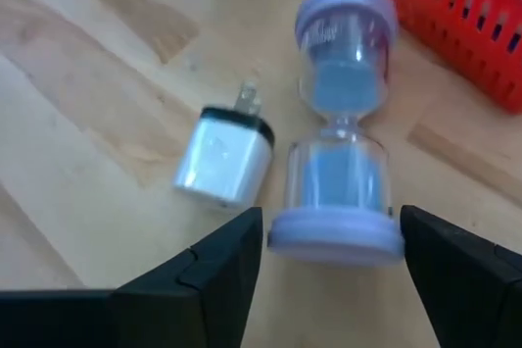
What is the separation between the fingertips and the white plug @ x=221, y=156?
About 4.8 centimetres.
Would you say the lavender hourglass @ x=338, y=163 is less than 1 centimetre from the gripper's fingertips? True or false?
False.
